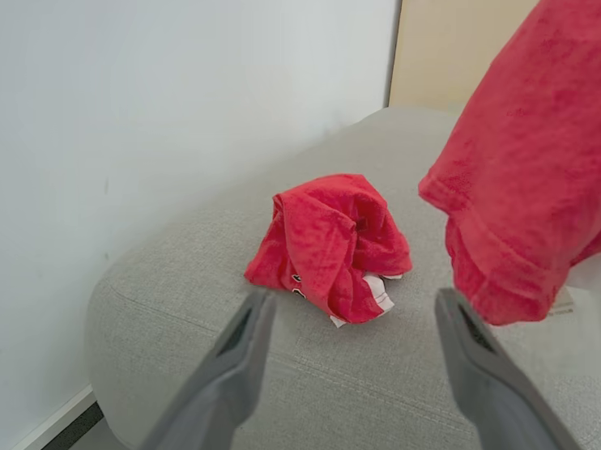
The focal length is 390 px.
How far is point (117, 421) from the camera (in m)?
0.471
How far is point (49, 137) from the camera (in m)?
0.455
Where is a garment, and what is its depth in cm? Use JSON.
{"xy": [334, 245], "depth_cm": 34.8}
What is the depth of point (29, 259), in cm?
47.2
